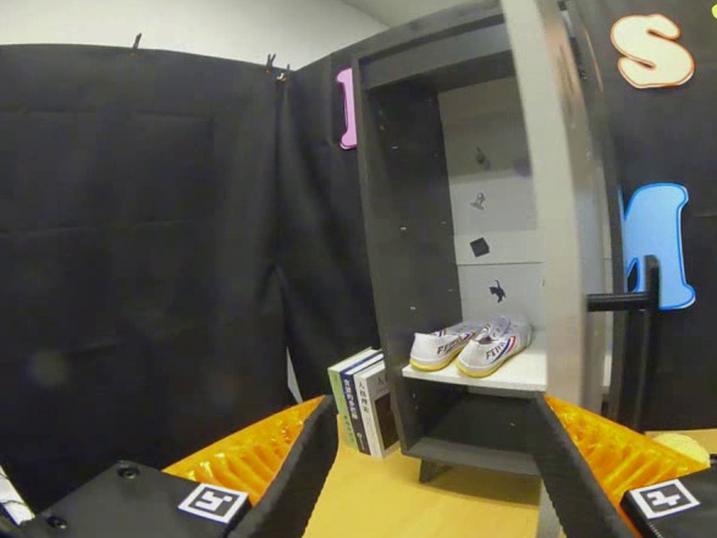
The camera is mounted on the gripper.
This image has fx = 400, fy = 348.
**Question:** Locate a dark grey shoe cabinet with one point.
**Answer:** (395, 253)

